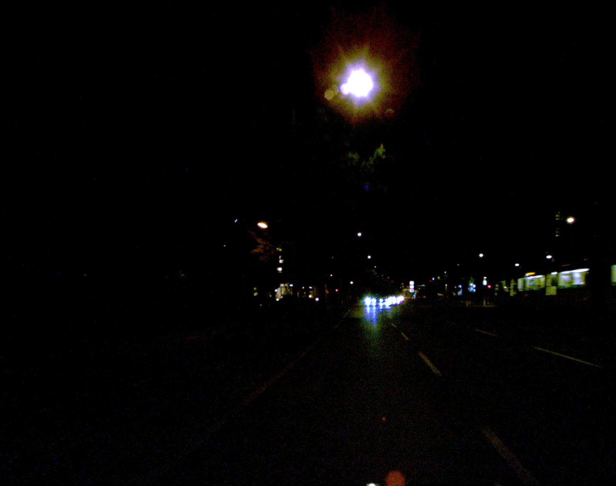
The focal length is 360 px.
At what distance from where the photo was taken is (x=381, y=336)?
15.1 metres

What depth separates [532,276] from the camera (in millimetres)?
25415

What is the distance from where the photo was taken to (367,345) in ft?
40.7

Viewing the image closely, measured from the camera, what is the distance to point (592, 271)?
1744 cm

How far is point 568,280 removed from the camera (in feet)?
67.4

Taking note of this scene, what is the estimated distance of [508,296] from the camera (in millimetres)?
30198

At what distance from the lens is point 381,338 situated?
14273mm
